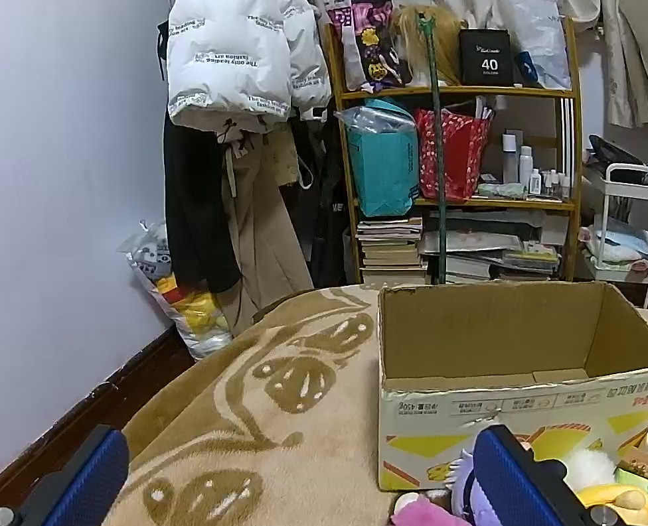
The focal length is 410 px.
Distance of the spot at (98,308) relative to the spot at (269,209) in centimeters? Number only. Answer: 58.2
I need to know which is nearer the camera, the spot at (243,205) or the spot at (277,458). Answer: spot at (277,458)
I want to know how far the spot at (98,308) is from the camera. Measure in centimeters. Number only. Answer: 106.3
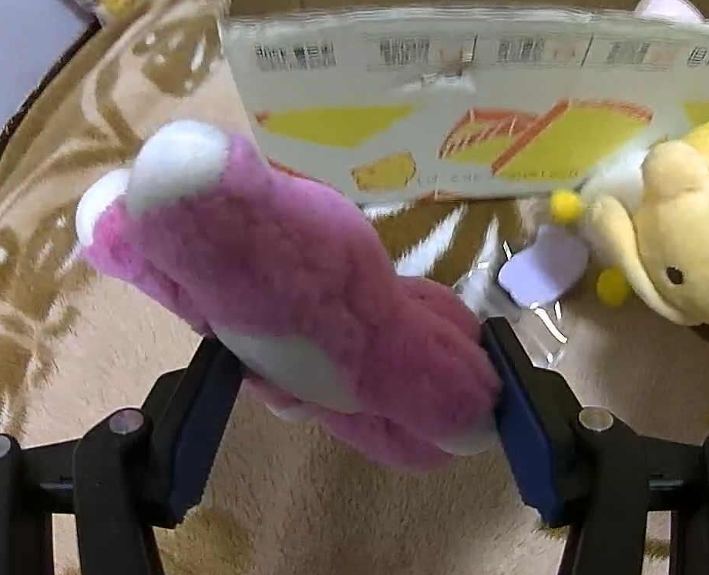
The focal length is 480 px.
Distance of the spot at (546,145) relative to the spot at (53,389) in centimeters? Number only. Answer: 26.2
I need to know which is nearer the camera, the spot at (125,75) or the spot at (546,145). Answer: spot at (546,145)
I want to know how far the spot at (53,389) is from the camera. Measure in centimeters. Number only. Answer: 20.6
